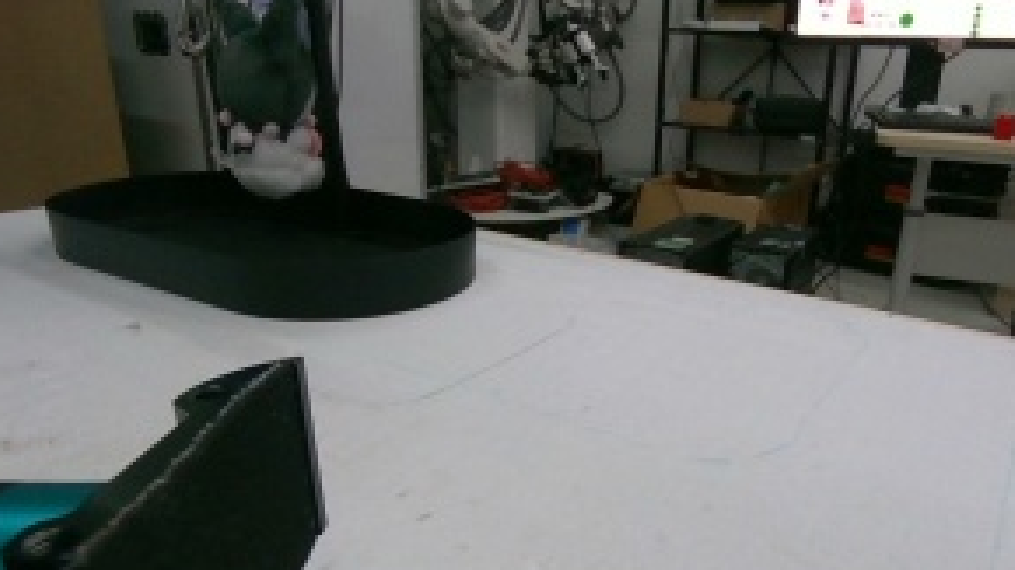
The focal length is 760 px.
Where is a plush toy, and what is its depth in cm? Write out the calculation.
Pixel: (267, 64)
Endpoints: (260, 22), (277, 196)
Size in the image = √((277 - 260)² + (196 - 22)²) = 175 px
Actual size ≈ 10.5 cm
Distance from the camera = focal length × actual size / size in the image = 760 × 10.5 / 175 = 45.6 cm
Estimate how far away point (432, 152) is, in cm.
295.2
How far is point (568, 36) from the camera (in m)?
2.93
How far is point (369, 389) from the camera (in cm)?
30.2
